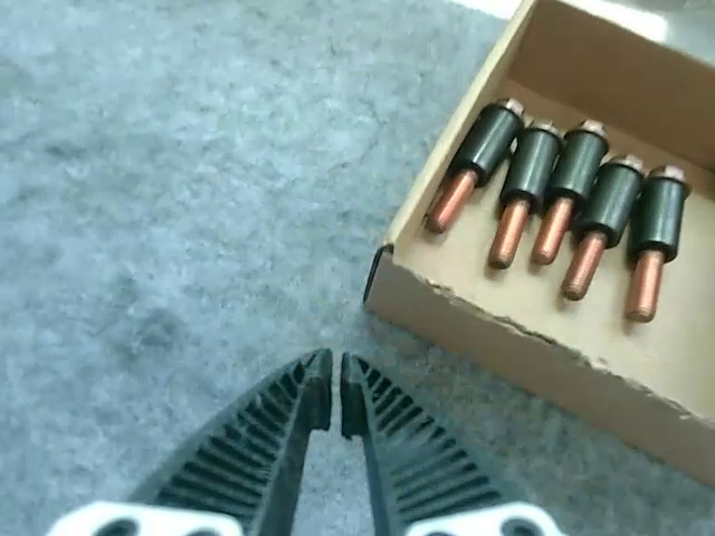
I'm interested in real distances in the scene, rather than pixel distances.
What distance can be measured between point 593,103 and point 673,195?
2.53 inches

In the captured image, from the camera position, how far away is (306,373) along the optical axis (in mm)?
118

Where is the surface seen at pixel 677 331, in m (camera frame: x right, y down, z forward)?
(0.127, 0.026, 0.209)

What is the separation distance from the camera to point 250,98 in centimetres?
23.5

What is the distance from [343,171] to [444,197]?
0.152 feet

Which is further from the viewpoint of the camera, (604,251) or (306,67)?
(306,67)

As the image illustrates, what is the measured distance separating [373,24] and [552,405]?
20.9cm

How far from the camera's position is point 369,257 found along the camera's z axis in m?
0.21

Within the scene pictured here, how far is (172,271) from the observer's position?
0.629 ft

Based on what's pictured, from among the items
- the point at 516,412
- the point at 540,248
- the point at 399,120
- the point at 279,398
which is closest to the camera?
the point at 279,398

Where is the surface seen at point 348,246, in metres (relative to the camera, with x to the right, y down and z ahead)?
(-0.009, -0.009, 0.207)

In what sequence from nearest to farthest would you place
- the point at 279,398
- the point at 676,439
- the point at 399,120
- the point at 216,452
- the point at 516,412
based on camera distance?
the point at 216,452 < the point at 279,398 < the point at 676,439 < the point at 516,412 < the point at 399,120

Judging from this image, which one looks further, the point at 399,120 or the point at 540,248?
the point at 399,120

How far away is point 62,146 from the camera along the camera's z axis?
20.9cm

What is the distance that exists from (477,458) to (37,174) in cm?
20.2

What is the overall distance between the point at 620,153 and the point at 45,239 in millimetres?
257

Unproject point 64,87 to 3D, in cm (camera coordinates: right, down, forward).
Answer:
(-13.5, -8.0, 22.3)

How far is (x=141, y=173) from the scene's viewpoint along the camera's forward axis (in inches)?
8.22

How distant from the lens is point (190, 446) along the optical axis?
90 mm

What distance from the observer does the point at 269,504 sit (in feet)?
0.26

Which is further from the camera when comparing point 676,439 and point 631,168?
point 631,168

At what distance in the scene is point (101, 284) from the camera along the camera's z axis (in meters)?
0.19

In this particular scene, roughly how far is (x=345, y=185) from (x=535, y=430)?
12.4 cm
